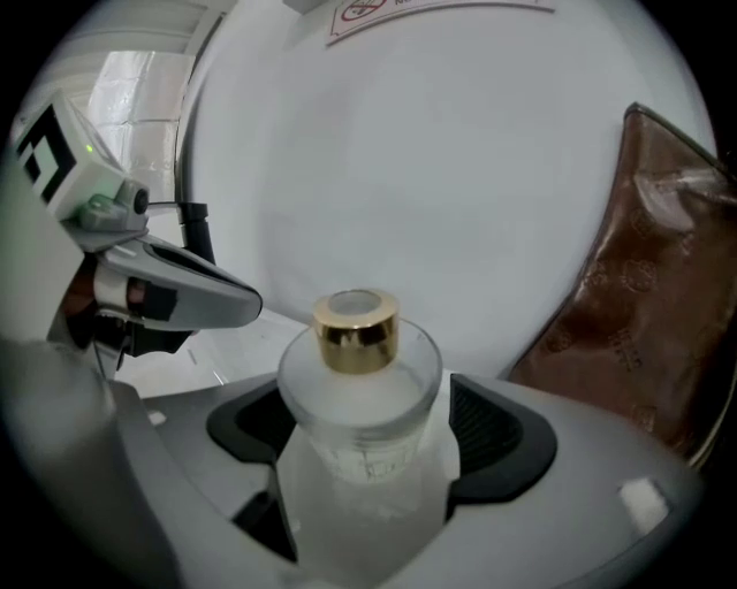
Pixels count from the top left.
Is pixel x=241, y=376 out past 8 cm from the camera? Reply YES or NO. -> YES.
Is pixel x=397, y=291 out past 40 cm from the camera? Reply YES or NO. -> NO.
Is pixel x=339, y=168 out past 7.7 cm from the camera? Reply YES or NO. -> YES.
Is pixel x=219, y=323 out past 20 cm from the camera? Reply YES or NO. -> NO.
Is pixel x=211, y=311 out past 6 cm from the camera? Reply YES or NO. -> YES.
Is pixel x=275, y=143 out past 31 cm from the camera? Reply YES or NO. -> NO.
